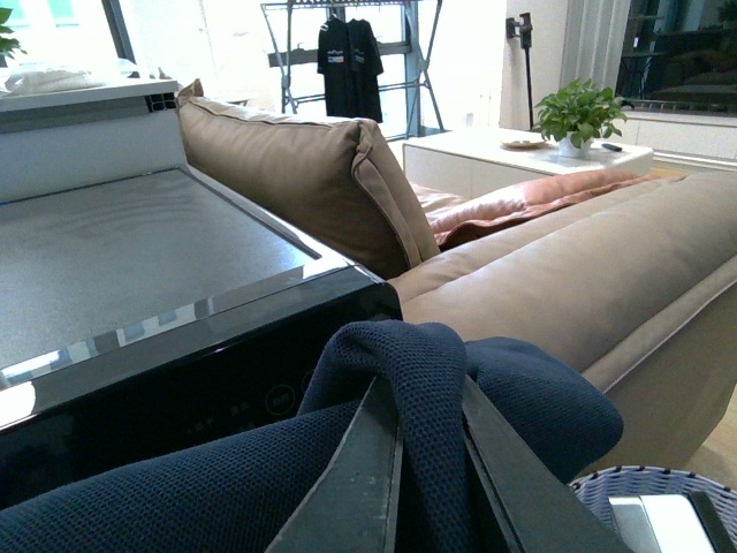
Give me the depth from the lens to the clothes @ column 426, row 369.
About 0.078 meters.

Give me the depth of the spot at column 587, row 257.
About 0.584 meters.

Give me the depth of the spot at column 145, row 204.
About 0.511 meters.

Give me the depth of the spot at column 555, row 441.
About 0.108 meters.

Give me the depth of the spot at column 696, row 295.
About 0.632 meters.

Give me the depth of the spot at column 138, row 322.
About 0.271 meters.

